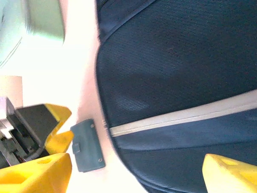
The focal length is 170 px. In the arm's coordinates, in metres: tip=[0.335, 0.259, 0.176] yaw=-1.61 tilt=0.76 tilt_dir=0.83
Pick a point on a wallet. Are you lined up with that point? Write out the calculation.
Wallet: at (87, 145)
Going straight down, the gripper lands at: (171, 144)
Gap right in the picture ≈ -0.241 m
Gap up in the picture ≈ -0.063 m
Picture right, in the arm's axes = (cos(yaw), sin(yaw)) = (cos(-1.61), sin(-1.61)) = (-0.039, -0.999)
Picture up, in the arm's axes = (-sin(yaw), cos(yaw)) = (0.999, -0.039)
Move = gap right * picture right + gap up * picture up = -0.241 * (-0.039, -0.999) + (-0.063) * (0.999, -0.039) = (-0.054, 0.243) m
New position = tip + move = (0.335, 0.259) + (-0.054, 0.243) = (0.281, 0.502) m
Length of the move = sqrt((-0.054)^2 + 0.243^2) = 0.249 m
Lined up (within 0.02 m)? 0.249 >= 0.02, so no
